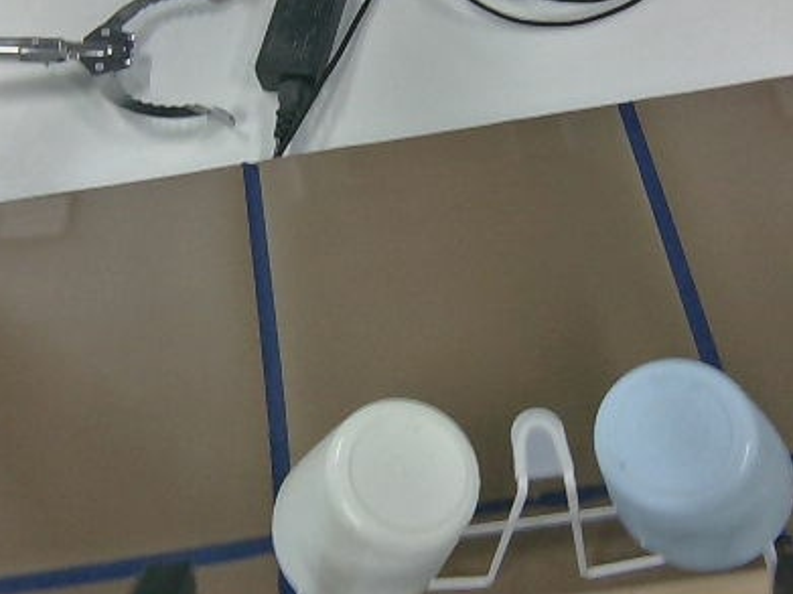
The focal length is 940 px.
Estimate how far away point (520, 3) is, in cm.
63.0
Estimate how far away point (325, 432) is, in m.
0.494
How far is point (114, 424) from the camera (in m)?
0.505
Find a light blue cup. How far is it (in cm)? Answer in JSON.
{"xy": [696, 467], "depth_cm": 37.4}
